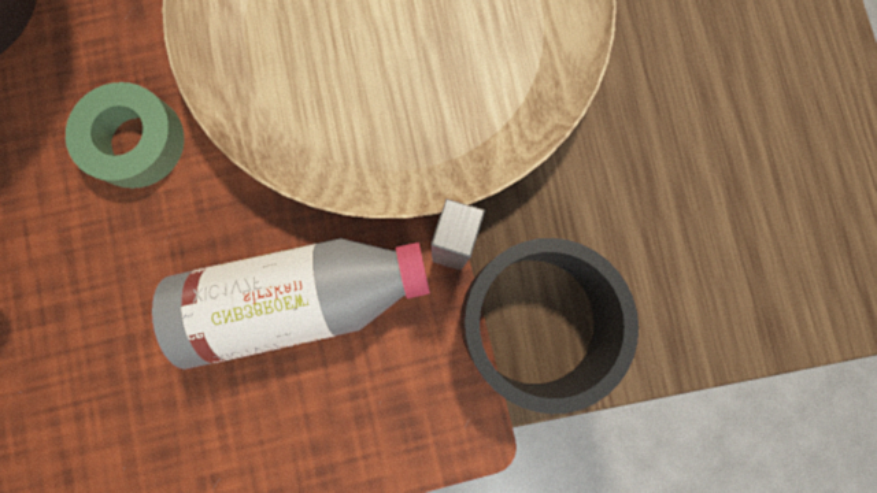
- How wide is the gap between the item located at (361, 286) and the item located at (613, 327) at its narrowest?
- 0.8 inches.
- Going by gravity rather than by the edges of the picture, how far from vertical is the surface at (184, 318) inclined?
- 88°.
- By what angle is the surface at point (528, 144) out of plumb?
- 55°.
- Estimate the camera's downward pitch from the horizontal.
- 83°.
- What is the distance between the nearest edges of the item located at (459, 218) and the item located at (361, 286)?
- 0.2 inches.
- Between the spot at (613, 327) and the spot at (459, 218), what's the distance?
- 4.5 inches.
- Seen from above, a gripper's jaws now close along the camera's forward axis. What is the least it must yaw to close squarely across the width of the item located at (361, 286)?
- 12°.
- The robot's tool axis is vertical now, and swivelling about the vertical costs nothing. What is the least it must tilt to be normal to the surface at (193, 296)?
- 21°.
